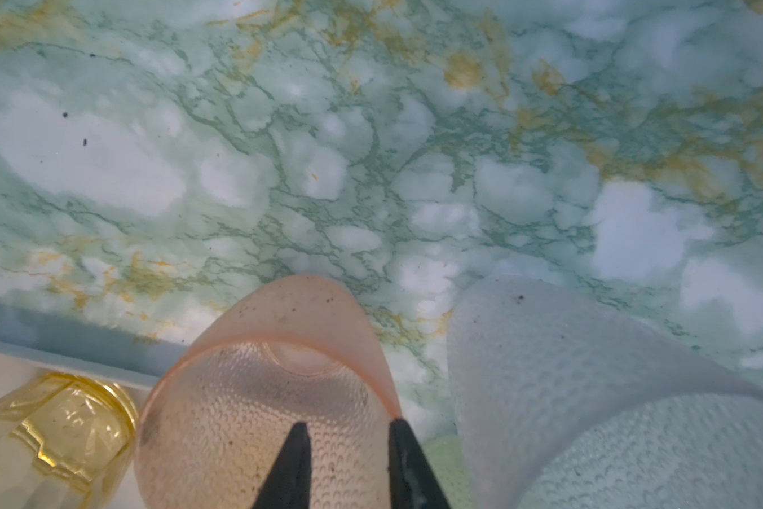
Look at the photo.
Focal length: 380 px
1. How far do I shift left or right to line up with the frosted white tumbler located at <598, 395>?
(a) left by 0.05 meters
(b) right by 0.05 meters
b
